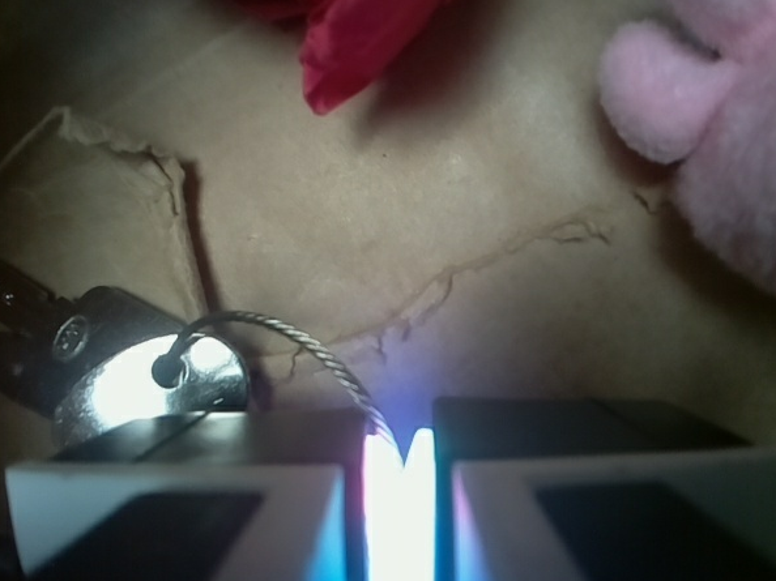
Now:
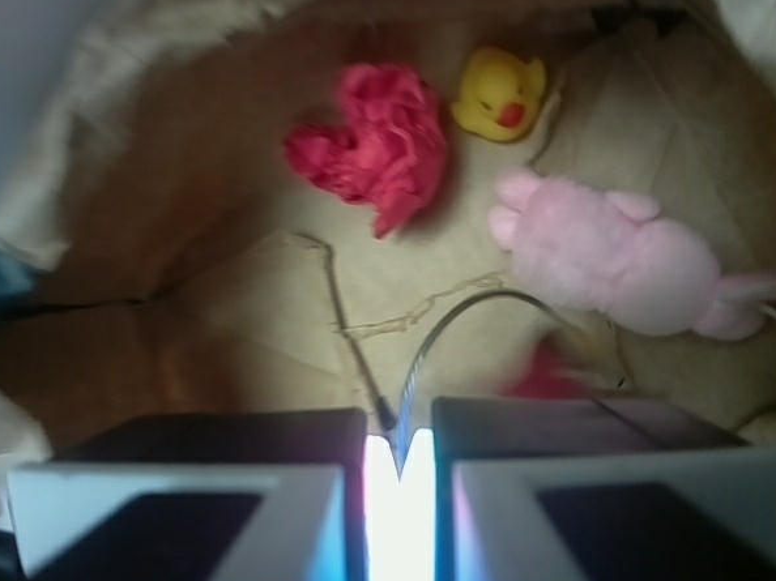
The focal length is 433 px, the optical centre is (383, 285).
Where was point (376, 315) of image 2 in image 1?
[312, 324]
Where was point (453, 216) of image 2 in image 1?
[492, 79]
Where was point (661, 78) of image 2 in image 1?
out of view
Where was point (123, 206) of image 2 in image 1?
out of view
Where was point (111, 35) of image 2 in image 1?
out of view
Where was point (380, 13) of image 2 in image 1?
out of view
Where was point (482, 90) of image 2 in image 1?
out of view
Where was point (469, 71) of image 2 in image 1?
out of view
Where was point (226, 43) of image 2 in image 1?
out of view
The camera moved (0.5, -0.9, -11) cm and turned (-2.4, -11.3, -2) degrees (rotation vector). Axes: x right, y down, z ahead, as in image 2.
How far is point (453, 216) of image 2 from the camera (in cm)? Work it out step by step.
Match in image 1: (492, 79)
Lens distortion: small
Without the rotation = (492, 79) rotated by (2.4, 11.3, 2) degrees = (601, 45)
Disparity in y = 45 − 216 = -171 px
Pixels from centre = 45 − 285 = -240 px
Depth = (focal length × move down − pixels from centre × move ahead) ÷ disparity = (433 × (-0.9) − (-240) × (-11)) ÷ (-171) = (-389.7 − 2640) ÷ (-171) = -3029.7 ÷ (-171) = 17.7 cm
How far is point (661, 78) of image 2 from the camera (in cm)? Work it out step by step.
Match in image 1: out of view, so can't triangulate
Depth by eye ≈ 14.2 cm
